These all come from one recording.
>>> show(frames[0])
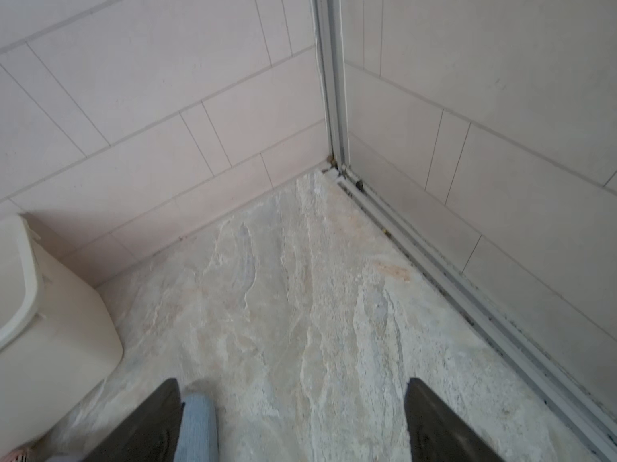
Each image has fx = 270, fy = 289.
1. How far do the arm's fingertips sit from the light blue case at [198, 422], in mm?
281
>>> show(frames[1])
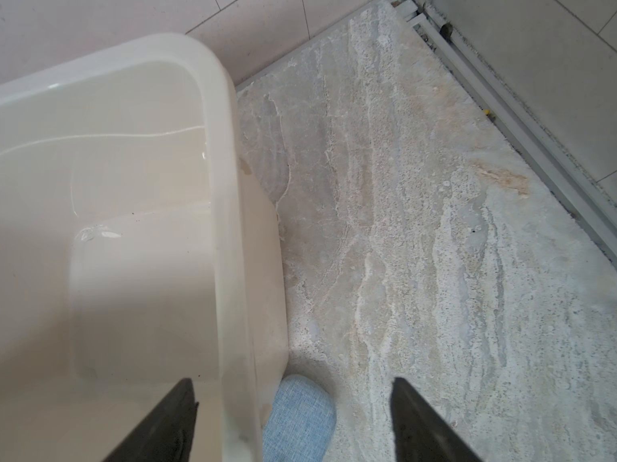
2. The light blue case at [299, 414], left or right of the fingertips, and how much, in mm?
8 to the right
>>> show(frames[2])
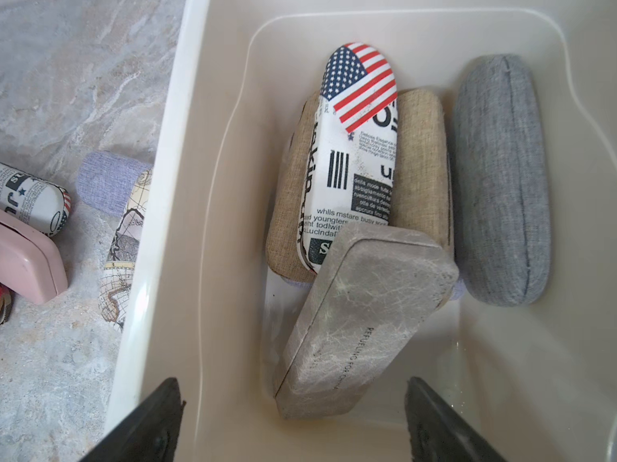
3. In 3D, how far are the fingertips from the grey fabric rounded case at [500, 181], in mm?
169
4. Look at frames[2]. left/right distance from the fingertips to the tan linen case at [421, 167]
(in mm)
93 to the right
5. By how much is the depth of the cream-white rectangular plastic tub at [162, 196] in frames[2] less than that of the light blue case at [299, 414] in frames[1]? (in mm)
126
